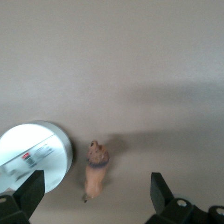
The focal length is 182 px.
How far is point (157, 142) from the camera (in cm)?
30.7
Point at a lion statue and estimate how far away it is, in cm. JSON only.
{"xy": [97, 168], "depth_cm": 25.0}
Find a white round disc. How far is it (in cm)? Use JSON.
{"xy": [35, 151], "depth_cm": 29.1}
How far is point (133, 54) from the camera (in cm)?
29.2
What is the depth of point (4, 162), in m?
0.290
